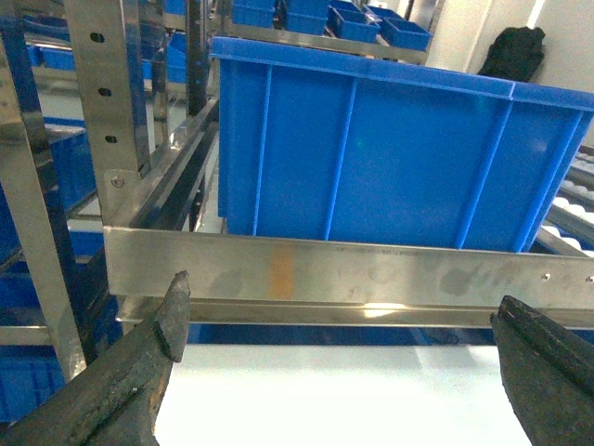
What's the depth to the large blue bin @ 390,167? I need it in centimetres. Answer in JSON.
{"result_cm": 32.7}
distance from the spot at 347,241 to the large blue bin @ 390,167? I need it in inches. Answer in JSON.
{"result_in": 3.1}
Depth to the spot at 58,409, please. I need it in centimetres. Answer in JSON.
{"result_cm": 6.3}
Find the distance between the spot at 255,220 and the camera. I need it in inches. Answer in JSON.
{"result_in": 13.0}
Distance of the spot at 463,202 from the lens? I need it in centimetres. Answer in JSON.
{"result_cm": 35.1}
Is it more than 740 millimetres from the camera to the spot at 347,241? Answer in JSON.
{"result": false}
